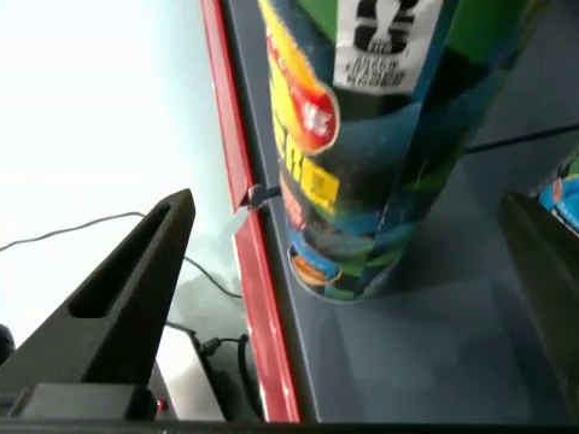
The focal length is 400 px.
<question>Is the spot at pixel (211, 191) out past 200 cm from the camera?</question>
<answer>no</answer>
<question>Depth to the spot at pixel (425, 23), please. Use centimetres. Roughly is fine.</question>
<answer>7 cm</answer>
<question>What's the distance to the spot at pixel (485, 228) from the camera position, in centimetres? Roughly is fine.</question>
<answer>25 cm</answer>
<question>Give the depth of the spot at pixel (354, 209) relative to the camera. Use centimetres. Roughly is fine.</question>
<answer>13 cm</answer>
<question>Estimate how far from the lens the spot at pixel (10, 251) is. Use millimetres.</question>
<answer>1325 mm</answer>
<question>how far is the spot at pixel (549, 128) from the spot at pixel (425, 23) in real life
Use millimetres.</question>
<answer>272 mm</answer>
